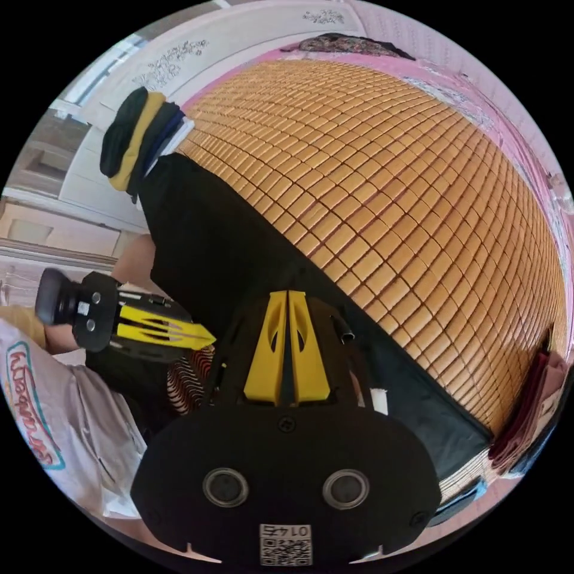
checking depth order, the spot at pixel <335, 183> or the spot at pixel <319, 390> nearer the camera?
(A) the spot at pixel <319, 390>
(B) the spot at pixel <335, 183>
A
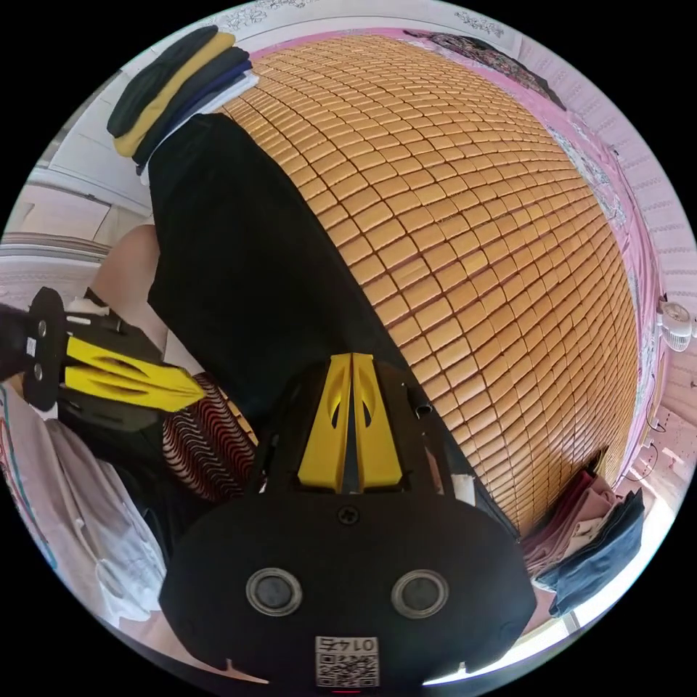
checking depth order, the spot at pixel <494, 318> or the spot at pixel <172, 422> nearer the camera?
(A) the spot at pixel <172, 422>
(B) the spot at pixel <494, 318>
B
